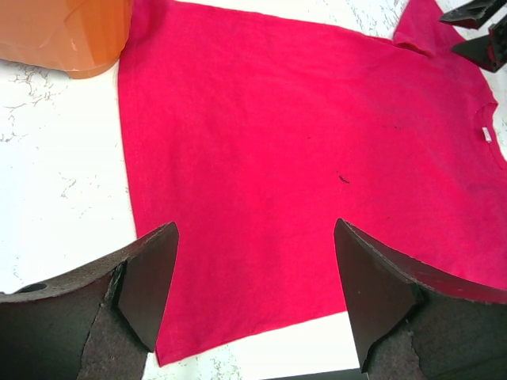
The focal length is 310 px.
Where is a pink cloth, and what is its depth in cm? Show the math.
Position in the image: (270, 128)
Endpoints: (291, 20), (340, 310)
Apparent span = sqrt((340 - 291)^2 + (310 - 20)^2) = 294 px
Physical span: about 42.9 cm
Distance from the camera = focal length * physical span / apparent span = 310 * 42.9 / 294 = 45.2 cm
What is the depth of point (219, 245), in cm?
36.2
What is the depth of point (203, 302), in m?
0.341
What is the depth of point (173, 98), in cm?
38.5
